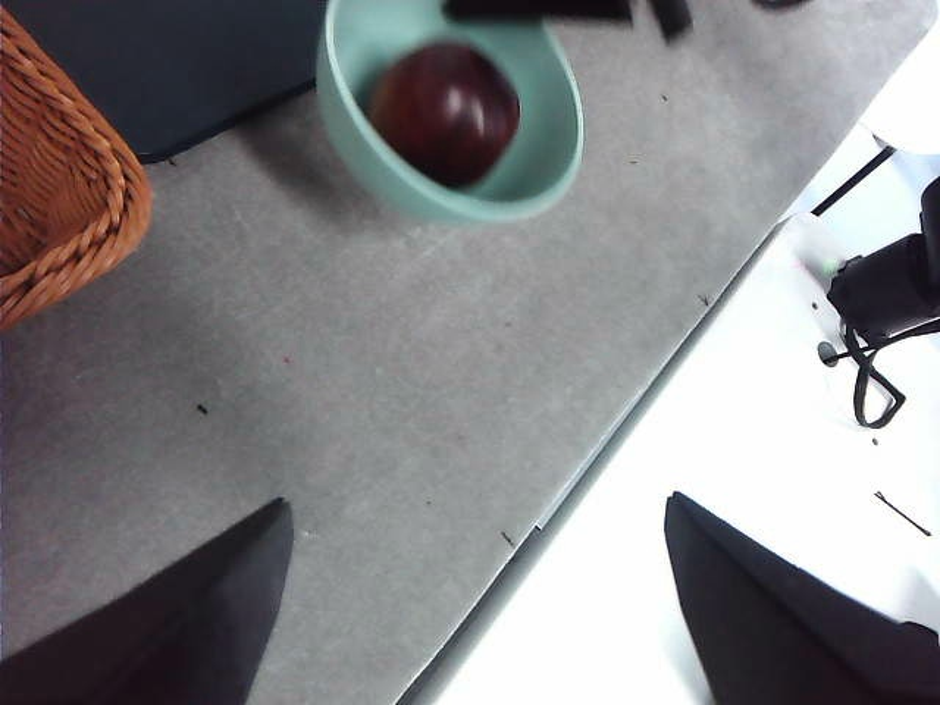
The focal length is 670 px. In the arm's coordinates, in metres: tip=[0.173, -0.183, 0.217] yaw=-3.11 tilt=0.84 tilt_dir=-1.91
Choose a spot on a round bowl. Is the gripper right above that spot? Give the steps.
Round bowl: pixel (547, 154)
Spot straight below the gripper: (315, 589)
Gap right in the image ≈ 0.083 m
Gap up in the image ≈ 0.203 m
Image right, in the arm's axes = (cos(yaw), sin(yaw)) = (cos(-3.11), sin(-3.11)) = (-1.000, -0.032)
Image up, in the arm's axes = (-sin(yaw), cos(yaw)) = (0.032, -1.000)
Move = gap right × image right + gap up × image up = 0.083 × (-1.000, -0.032) + 0.203 × (0.032, -1.000) = (-0.077, -0.206) m
Goal = tip + move = (0.173, -0.183) + (-0.077, -0.206) = (0.096, -0.389) m
Length of the move = √((-0.077)² + (-0.206)²) = 0.220 m
Lined up (within 0.02 m)? 0.220 ≥ 0.02, so no
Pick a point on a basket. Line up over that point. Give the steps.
Basket: pixel (66, 193)
Spot straight below the gripper: (315, 589)
Gap right in the image ≈ -0.118 m
Gap up in the image ≈ 0.141 m
Image right, in the arm's axes = (cos(yaw), sin(yaw)) = (cos(-3.11), sin(-3.11)) = (-1.000, -0.032)
Image up, in the arm's axes = (-sin(yaw), cos(yaw)) = (0.032, -1.000)
Move = gap right × image right + gap up × image up = -0.118 × (-1.000, -0.032) + 0.141 × (0.032, -1.000) = (0.123, -0.137) m
Goal = tip + move = (0.173, -0.183) + (0.123, -0.137) = (0.296, -0.320) m
Length of the move = √(0.123² + (-0.137)²) = 0.184 m
Already lined up (within 0.02 m)? 0.184 ≥ 0.02, so no
